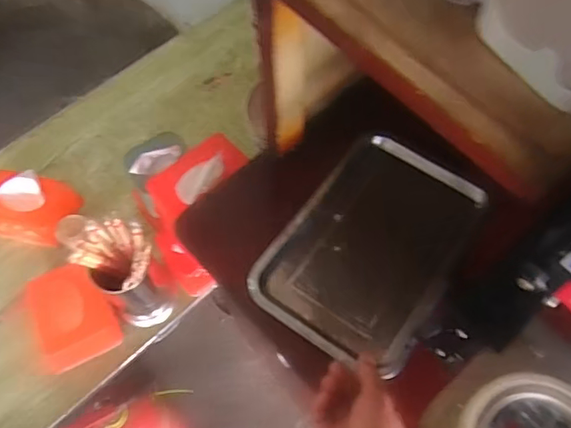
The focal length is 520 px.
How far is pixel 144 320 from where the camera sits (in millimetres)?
917

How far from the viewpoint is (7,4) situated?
5.126 feet

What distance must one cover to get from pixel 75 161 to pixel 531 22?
88.6 centimetres

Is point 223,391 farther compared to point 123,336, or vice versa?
point 223,391

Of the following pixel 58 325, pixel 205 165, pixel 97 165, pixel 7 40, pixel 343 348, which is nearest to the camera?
pixel 343 348

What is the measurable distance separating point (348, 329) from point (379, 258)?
0.103 meters

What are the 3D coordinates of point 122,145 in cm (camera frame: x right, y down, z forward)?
(-32.5, -13.8, 105.4)

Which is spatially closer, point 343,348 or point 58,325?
point 343,348

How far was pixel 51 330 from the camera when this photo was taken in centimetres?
84.5

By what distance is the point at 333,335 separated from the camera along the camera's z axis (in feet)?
1.935

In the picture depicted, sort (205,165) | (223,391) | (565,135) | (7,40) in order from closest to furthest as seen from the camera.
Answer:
1. (565,135)
2. (205,165)
3. (223,391)
4. (7,40)

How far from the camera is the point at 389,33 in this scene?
0.411m

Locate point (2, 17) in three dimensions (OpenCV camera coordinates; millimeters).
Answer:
(-836, -582, 1569)

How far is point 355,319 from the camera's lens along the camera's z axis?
0.607 metres

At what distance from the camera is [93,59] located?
173.6cm

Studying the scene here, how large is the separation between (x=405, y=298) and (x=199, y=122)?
0.616 metres

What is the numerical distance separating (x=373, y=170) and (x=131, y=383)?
831 mm

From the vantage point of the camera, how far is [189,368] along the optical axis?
4.135 ft

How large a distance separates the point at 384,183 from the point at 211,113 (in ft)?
1.654

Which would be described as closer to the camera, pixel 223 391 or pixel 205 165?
pixel 205 165

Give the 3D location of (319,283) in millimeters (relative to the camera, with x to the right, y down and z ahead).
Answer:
(41, 84, 628)

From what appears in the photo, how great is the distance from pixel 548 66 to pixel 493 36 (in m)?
0.051

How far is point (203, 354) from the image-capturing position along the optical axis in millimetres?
1270
